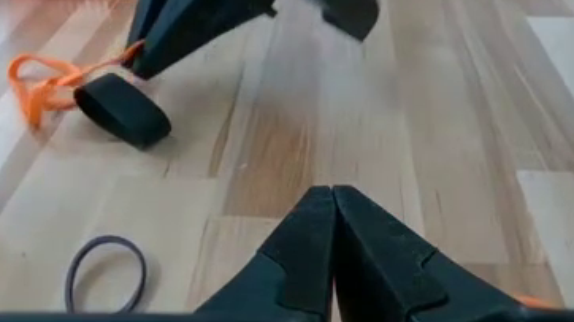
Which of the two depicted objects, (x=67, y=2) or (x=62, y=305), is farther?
(x=67, y=2)

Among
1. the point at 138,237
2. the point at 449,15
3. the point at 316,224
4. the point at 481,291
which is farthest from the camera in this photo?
the point at 449,15

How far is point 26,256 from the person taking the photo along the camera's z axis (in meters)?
0.204

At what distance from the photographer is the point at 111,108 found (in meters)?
0.243

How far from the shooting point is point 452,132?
0.246 meters

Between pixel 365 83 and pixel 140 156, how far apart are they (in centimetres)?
12.5

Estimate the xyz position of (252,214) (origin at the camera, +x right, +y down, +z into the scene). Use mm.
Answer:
(-14, 22, 215)

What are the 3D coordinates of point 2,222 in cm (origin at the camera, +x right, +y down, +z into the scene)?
(-11.9, 2.6, 21.7)

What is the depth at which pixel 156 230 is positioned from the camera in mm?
211

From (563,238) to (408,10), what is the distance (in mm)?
195

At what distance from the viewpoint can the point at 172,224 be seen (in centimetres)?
21.3

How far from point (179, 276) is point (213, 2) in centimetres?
13.3

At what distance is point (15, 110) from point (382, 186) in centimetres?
20.0

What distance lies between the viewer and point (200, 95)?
278 millimetres

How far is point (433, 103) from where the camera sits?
0.264 meters

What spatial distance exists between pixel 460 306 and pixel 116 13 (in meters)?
0.348

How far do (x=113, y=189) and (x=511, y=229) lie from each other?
0.167 meters

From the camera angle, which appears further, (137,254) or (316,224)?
(137,254)

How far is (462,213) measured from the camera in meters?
0.211

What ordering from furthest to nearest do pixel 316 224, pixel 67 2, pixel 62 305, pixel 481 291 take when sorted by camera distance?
pixel 67 2 > pixel 62 305 > pixel 316 224 > pixel 481 291

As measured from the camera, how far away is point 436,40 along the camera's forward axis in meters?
0.309

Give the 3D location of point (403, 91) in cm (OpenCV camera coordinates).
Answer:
(6.2, -3.8, 27.3)

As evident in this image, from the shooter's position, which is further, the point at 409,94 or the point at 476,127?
the point at 409,94
